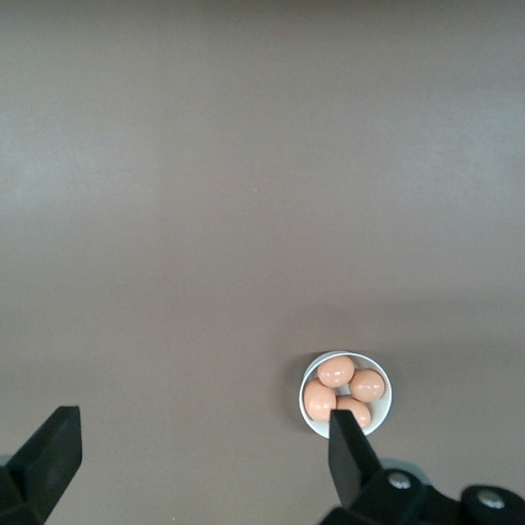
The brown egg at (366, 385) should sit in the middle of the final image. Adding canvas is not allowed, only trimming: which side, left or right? left
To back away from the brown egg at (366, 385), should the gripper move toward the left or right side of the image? left
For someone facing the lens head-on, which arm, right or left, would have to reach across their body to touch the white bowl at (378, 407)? right
